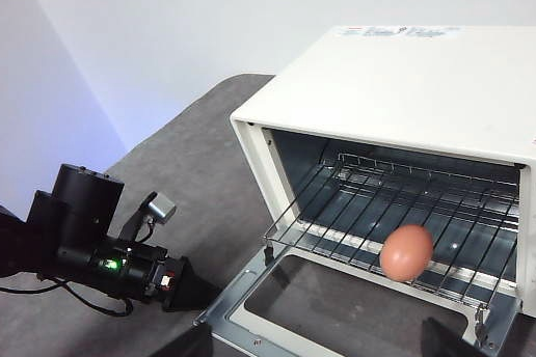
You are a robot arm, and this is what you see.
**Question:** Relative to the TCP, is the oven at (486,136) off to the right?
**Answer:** yep

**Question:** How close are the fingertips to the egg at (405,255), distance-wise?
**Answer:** approx. 30.8cm

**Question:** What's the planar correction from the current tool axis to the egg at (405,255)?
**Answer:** right 8.0cm and down 10.8cm

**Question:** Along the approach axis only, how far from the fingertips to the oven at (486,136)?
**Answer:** approx. 24.0cm

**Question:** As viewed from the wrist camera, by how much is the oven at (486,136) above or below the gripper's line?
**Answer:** up 0.6cm

